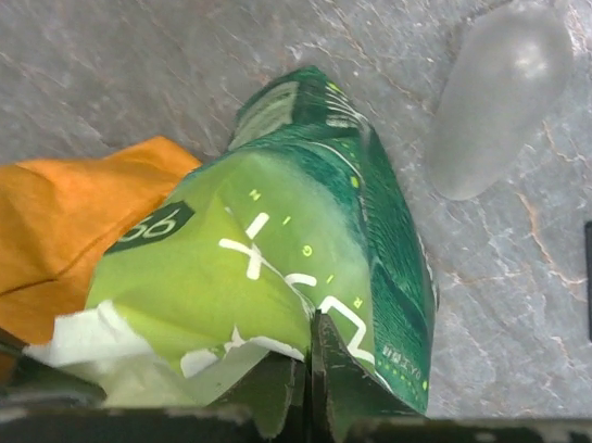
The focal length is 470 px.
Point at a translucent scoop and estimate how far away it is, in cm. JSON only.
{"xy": [512, 67], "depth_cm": 24.1}
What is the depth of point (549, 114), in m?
0.280
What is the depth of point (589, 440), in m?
0.033
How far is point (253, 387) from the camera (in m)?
0.087
